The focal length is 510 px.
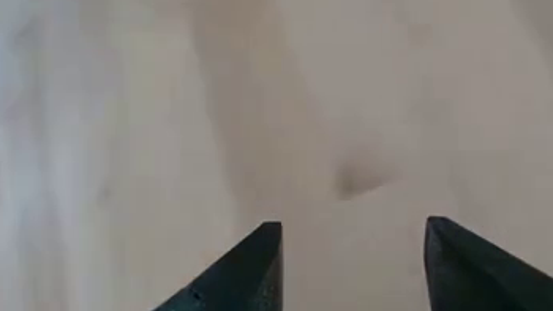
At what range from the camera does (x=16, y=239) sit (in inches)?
10.63

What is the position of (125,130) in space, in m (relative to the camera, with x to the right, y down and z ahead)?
(-0.075, -0.013, 0.262)

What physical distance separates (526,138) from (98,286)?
7.75 inches

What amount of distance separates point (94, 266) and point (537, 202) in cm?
19.6

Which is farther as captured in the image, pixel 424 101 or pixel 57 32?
pixel 57 32

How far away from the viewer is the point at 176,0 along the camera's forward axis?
272 mm

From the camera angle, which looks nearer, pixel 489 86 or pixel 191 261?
pixel 489 86

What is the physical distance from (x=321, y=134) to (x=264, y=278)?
0.15 meters

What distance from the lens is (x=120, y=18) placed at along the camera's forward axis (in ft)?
0.93

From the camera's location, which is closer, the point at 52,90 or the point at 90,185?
the point at 90,185

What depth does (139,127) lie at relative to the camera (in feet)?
0.85

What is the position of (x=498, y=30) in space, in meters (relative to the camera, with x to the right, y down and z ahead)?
(0.090, -0.050, 0.201)

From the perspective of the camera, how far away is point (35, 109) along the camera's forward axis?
29.0 centimetres

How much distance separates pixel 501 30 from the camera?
201 mm

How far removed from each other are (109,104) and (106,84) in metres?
0.01

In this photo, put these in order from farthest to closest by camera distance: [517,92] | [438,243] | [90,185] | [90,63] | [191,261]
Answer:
[90,63]
[90,185]
[191,261]
[517,92]
[438,243]

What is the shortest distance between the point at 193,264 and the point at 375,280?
8.1 cm

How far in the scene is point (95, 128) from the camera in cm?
27.0

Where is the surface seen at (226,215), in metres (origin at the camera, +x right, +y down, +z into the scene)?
(-0.021, 0.026, 0.226)

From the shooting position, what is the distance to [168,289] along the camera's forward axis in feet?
0.75

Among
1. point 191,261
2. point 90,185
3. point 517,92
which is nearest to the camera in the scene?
point 517,92

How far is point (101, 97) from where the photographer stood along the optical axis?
274 millimetres

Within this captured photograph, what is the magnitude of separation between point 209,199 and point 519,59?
14.2 centimetres
